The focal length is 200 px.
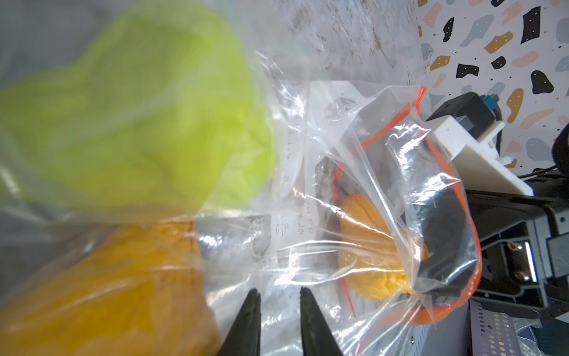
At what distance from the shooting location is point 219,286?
12.2 centimetres

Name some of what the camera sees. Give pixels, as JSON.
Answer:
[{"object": "pear", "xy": [369, 246]}]

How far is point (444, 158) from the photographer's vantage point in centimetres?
16.5

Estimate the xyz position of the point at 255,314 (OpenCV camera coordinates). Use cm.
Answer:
(-1.0, 4.7, 7.8)

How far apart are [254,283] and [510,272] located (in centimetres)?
19.9

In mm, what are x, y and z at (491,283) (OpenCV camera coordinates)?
(176, 76, 166)

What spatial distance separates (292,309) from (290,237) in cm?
5.3

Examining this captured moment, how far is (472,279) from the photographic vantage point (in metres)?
0.151

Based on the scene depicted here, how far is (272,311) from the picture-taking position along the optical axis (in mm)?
148

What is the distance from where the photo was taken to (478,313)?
54.9 cm

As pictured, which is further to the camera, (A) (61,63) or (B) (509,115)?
(B) (509,115)

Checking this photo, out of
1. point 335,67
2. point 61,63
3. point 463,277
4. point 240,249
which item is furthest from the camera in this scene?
point 335,67

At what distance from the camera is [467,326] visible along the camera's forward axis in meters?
0.535

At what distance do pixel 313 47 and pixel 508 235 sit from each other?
22.2 cm

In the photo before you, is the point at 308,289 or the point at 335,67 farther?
the point at 335,67

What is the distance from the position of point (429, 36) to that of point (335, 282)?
2.092 ft

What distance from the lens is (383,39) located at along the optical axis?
332 mm

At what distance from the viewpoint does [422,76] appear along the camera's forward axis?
0.474 m
